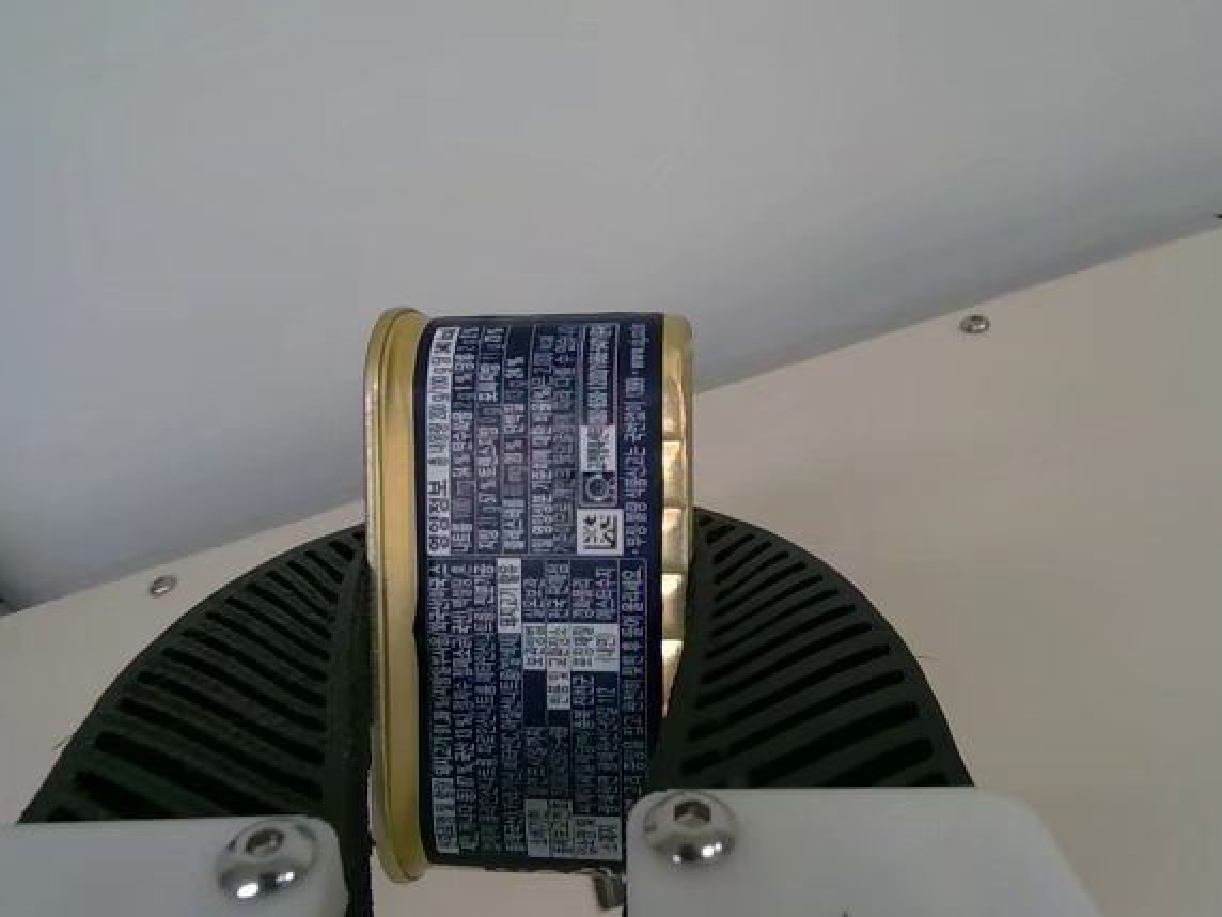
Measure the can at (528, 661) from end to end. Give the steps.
True size: about 7.7 cm
Edge pixels: (528, 317), (528, 868)
Size in the image = 868 - 317 = 551 px
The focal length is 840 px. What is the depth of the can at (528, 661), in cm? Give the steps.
Depth = focal length * true size / size in the image = 840 * 7.7 / 551 = 11.7 cm
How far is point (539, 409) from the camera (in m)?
0.113
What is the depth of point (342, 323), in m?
0.422
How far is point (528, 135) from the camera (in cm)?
38.1
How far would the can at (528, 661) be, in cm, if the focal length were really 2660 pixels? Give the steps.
Depth = focal length * true size / size in the image = 2660 * 7.7 / 551 = 37.2 cm
